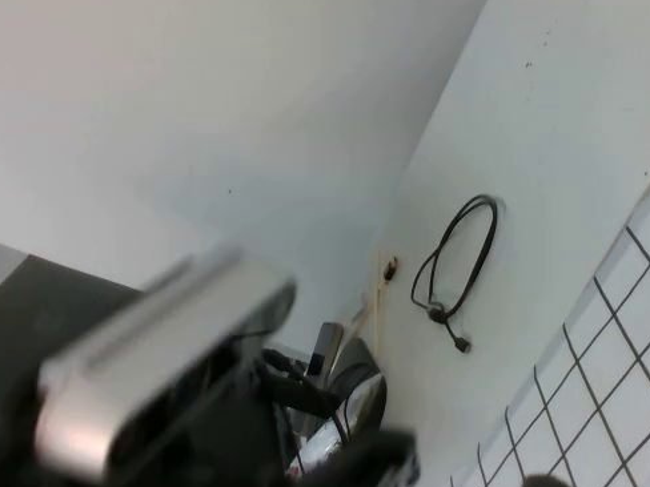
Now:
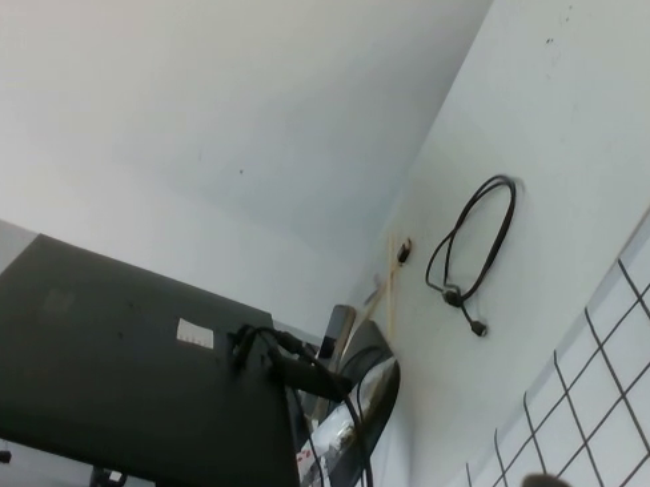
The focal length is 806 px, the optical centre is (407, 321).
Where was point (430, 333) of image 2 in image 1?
[416, 349]
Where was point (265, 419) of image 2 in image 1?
[253, 436]
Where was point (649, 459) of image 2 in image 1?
[623, 470]
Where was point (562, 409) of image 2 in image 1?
[542, 422]
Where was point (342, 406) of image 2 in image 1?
[330, 422]
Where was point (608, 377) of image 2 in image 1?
[584, 391]
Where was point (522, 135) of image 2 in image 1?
[503, 155]
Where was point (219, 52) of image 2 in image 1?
[206, 75]
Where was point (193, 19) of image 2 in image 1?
[181, 43]
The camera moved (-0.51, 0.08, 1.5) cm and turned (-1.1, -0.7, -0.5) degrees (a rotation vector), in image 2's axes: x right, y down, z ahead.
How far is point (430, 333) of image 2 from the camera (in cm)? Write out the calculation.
Same point in image 1: (416, 349)
Lens distortion: small
Corrected for the turn = (416, 349) rotated by (1.1, 0.7, 0.5) degrees = (426, 334)
Shift in x = 426 - 430 = -4 px, too small to triangulate
Depth ≈ 81.9 cm
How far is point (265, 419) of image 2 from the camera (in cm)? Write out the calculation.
Same point in image 1: (253, 436)
Lens distortion: small
Corrected for the turn = (253, 436) rotated by (1.1, 0.7, 0.5) degrees = (263, 419)
Shift in x = 263 - 265 = -2 px, too small to triangulate
Depth ≈ 77.9 cm
